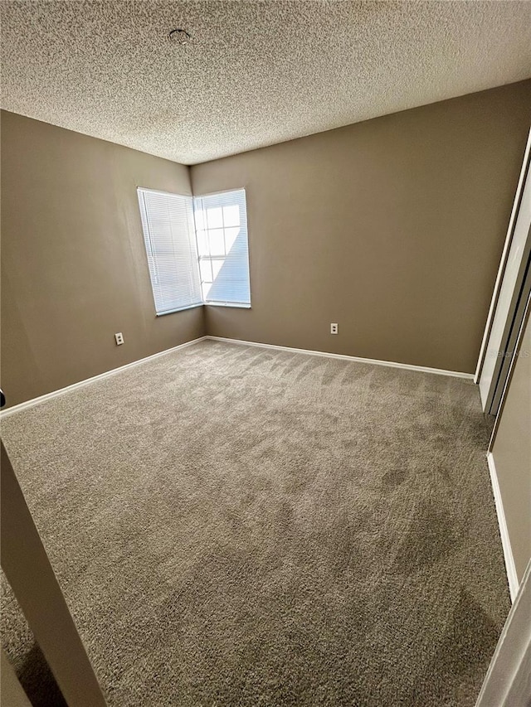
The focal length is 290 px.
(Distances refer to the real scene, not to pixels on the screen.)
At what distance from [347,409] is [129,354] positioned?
8.51 feet

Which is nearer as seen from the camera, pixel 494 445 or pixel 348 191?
pixel 494 445

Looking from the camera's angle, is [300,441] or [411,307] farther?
[411,307]

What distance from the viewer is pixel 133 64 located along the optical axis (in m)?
1.82

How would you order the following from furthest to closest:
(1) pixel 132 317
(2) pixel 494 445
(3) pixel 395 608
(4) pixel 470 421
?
(1) pixel 132 317 > (4) pixel 470 421 > (2) pixel 494 445 > (3) pixel 395 608

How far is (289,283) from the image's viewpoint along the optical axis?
3.59 meters

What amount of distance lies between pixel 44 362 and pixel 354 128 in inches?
145

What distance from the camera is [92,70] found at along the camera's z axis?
185cm

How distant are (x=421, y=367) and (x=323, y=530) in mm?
2247

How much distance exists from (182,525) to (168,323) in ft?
9.64

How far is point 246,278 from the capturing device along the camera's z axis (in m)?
3.91

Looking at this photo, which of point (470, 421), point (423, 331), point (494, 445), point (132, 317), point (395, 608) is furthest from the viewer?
point (132, 317)

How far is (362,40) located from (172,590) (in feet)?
9.66

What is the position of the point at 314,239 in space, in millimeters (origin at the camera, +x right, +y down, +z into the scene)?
(551, -1268, 3289)

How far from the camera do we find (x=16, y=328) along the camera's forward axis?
2.52 m

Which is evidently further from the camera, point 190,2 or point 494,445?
point 494,445

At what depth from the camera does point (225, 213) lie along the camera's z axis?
3.83m

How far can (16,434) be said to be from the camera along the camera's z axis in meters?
2.24

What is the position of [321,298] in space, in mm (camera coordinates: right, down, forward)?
(653, -638, 3438)

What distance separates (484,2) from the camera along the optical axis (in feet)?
4.77

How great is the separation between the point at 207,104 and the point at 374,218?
5.79 ft

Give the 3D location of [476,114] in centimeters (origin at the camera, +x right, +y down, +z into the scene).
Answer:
(168, -190, 234)

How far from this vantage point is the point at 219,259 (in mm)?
4098
